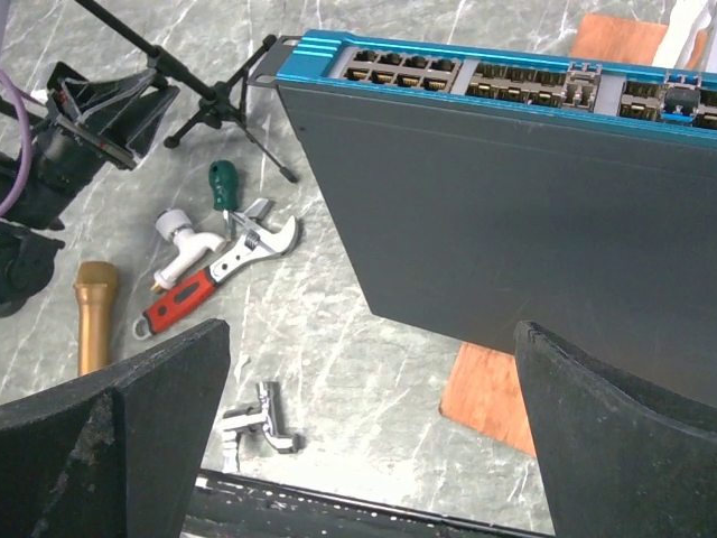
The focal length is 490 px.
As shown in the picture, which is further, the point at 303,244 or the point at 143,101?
the point at 303,244

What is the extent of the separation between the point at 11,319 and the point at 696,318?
0.82 metres

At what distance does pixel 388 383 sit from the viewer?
51.3cm

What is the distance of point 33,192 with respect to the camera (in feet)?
1.58

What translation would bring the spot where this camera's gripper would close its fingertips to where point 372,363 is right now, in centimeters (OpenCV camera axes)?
(1.2, 8.3, 37.3)

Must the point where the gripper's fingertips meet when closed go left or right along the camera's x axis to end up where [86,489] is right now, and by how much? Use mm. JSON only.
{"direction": "left", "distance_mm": 49}

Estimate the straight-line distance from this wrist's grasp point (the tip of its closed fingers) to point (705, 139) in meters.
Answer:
0.15

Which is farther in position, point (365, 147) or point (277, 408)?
point (277, 408)

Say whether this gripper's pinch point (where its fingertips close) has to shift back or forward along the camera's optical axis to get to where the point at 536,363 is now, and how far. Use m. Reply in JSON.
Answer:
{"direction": "back", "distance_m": 0.028}

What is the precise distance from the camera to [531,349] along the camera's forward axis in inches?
4.97

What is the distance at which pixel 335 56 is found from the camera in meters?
0.26

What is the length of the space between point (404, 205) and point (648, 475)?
25.1 centimetres

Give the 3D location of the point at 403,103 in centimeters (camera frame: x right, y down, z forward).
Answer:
(2.2, -8.0, 23.3)

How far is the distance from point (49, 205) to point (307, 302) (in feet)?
0.90

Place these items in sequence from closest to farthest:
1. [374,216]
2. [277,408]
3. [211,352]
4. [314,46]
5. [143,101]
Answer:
[211,352], [314,46], [374,216], [143,101], [277,408]

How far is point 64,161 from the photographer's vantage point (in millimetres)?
477

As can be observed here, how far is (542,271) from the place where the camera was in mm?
309

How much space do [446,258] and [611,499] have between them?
27.0cm

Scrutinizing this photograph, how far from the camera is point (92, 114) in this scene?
0.46m

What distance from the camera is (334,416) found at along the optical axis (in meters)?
0.53

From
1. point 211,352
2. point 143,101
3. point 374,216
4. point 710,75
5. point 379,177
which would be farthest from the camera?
point 143,101

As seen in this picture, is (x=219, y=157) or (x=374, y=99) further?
(x=219, y=157)

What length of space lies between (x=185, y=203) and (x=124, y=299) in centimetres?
14.8

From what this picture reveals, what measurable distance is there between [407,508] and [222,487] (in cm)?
21.7

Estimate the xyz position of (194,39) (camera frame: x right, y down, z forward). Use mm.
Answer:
(-223, -313, 673)

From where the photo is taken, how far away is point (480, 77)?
229mm

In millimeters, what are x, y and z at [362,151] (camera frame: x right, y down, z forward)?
(3, -67, 277)
